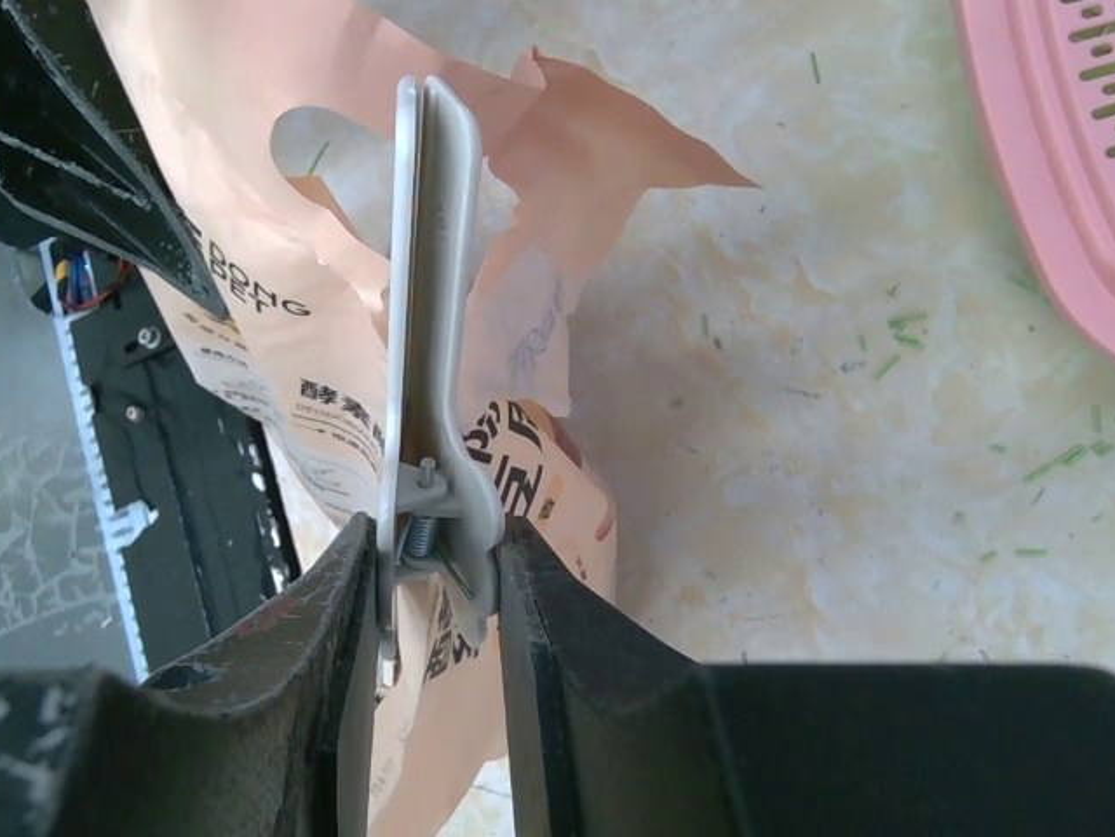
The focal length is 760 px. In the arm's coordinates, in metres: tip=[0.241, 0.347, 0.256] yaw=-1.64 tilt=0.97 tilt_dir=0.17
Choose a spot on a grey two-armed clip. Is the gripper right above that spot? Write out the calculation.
Grey two-armed clip: at (439, 513)
Spot straight below the gripper: (449, 527)
Offset right in the image ≈ 0.002 m
Offset up in the image ≈ 0.003 m
Image right, in the arm's axes = (cos(yaw), sin(yaw)) = (cos(-1.64), sin(-1.64)) = (-0.069, -0.998)
Image up, in the arm's axes = (-sin(yaw), cos(yaw)) = (0.998, -0.069)
Move = offset right · image right + offset up · image up = 0.002 · (-0.069, -0.998) + 0.003 · (0.998, -0.069) = (0.003, -0.002) m
Target = tip + move = (0.241, 0.347) + (0.003, -0.002) = (0.244, 0.345) m
Distance to move = √(0.003² + (-0.002)²) = 0.004 m
Lined up (within 0.02 m)? 0.004 < 0.02, so yes
